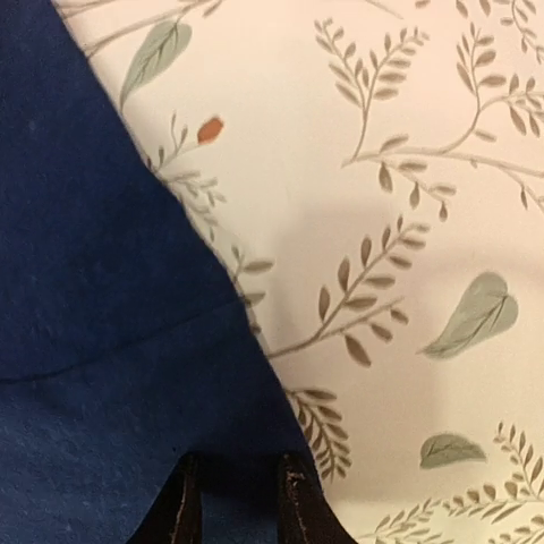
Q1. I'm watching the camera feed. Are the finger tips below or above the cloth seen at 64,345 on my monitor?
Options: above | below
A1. below

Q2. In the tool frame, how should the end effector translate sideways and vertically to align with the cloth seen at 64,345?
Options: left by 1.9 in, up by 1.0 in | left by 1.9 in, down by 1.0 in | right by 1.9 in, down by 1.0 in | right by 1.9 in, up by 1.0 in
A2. left by 1.9 in, up by 1.0 in

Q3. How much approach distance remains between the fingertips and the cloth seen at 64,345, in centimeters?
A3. 1.9 cm

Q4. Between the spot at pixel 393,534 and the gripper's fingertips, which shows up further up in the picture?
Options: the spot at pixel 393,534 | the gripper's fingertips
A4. the gripper's fingertips

